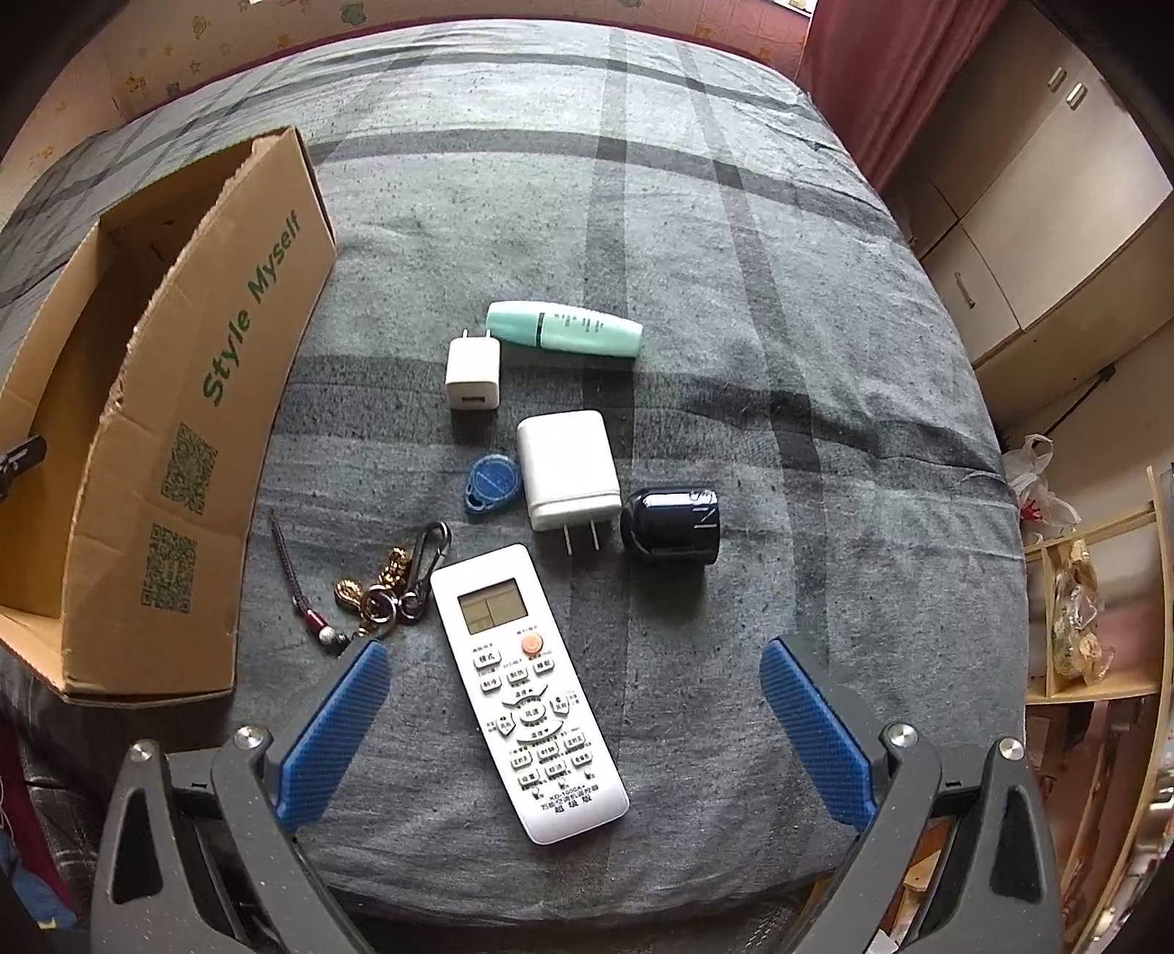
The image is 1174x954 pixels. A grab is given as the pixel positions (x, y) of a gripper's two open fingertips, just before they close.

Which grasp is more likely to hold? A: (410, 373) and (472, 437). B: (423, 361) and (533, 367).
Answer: B

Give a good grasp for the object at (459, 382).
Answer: [[431, 376], [520, 376]]

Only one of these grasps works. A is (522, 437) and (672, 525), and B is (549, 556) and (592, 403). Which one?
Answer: B

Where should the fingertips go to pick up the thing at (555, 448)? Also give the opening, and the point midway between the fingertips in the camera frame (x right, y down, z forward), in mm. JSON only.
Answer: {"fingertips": [[508, 483], [679, 478]], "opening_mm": 85, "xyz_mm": [9, -14, 221]}

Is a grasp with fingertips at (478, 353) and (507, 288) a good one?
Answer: No

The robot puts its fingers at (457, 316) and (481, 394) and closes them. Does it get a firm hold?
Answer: No

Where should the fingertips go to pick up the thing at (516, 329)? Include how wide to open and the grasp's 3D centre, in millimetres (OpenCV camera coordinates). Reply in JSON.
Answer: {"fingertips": [[541, 378], [574, 294]], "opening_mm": 68, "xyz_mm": [-12, -102, 246]}

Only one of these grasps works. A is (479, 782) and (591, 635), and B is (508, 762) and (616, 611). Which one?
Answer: A

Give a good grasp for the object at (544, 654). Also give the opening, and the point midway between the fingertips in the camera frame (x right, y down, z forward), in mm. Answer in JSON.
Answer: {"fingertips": [[457, 722], [600, 671]], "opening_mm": 69, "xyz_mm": [-23, 84, 190]}

